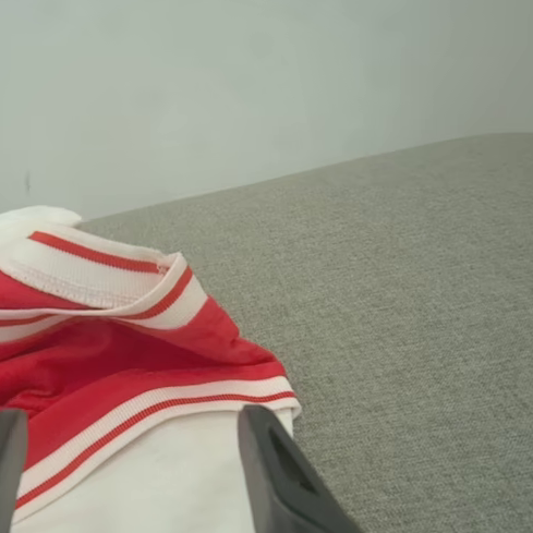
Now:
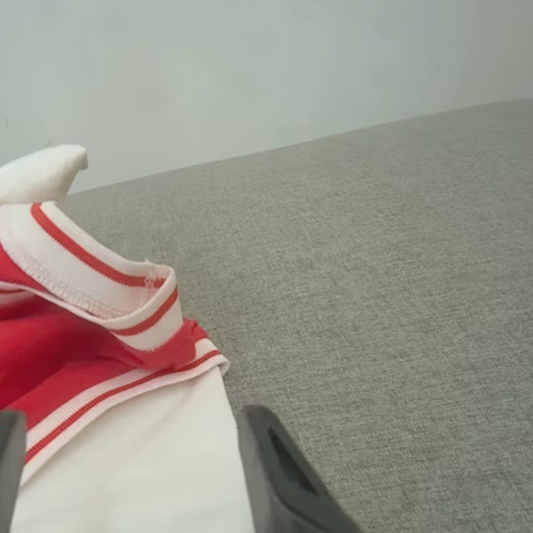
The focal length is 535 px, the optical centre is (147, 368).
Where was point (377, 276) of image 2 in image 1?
[352, 323]
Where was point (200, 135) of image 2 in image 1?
[178, 169]
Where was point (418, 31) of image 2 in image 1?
[390, 66]
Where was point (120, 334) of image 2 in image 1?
moved
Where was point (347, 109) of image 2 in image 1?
[322, 142]
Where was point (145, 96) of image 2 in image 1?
[123, 131]
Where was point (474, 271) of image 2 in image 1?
[448, 318]
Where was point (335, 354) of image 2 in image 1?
[310, 408]
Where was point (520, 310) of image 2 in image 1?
[494, 359]
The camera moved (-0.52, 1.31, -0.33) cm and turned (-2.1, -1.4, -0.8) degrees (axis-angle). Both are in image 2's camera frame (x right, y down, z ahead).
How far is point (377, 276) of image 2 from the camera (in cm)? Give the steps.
In image 1: (352, 323)
Lens distortion: small
Without the rotation = (352, 323) rotated by (2.1, 1.4, 0.8) degrees = (369, 306)
Disparity in y = 306 - 276 = 30 px
Pixels from centre = 306 - 368 = -62 px
Depth = (focal length * move down - pixels from centre * move ahead) / disparity = (535 * 1.31 - (-62) * (-0.33)) / 30 = (700.85 - 20.46) / 30 = 680.39 / 30 = 22.7 cm
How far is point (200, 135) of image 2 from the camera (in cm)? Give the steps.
In image 1: (178, 169)
Lens distortion: small
Without the rotation = (178, 169) rotated by (2.1, 1.4, 0.8) degrees = (195, 147)
Disparity in y = 147 - 135 = 12 px
Pixels from centre = 147 - 368 = -221 px
Depth = (focal length * move down - pixels from centre * move ahead) / disparity = (535 * 1.31 - (-221) * (-0.33)) / 12 = (700.85 - 72.93) / 12 = 627.92 / 12 = 52.3 cm
